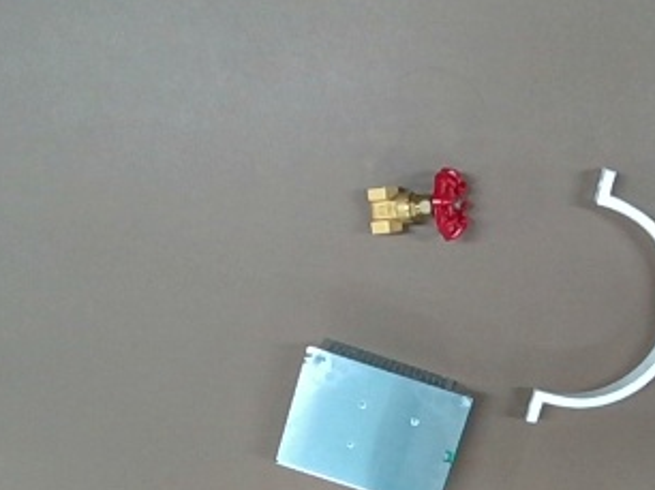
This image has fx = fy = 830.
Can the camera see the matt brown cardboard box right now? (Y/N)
N.
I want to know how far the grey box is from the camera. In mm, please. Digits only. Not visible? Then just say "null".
619
